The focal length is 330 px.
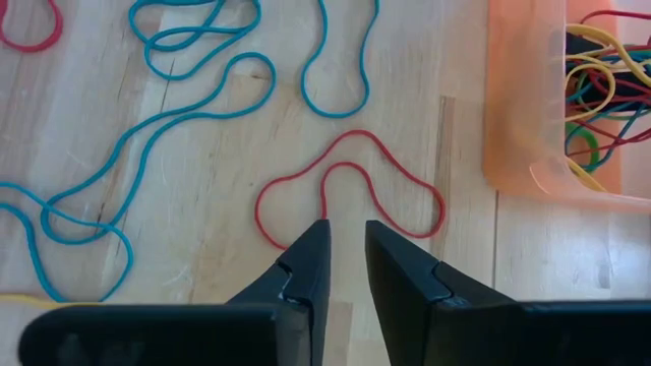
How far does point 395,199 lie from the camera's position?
20.1 cm

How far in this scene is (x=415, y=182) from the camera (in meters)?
0.205

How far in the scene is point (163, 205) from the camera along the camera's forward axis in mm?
178

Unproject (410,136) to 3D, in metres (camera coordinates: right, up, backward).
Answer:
(0.054, 0.028, -0.209)

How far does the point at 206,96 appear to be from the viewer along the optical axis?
190 millimetres

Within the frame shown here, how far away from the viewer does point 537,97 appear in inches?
6.64

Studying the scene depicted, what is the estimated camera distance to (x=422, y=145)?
0.210 m

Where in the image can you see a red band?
[404, 172]

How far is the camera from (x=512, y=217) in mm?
214

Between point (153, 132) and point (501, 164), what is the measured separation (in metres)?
0.202

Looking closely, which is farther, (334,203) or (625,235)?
(625,235)

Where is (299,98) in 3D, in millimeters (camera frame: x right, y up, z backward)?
(-15, 50, -200)

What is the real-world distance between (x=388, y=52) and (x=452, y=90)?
0.050 meters

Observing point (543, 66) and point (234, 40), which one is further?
point (234, 40)

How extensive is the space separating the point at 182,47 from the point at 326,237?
160mm

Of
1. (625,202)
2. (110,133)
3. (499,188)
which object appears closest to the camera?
(625,202)

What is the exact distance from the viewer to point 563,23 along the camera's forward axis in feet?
0.520
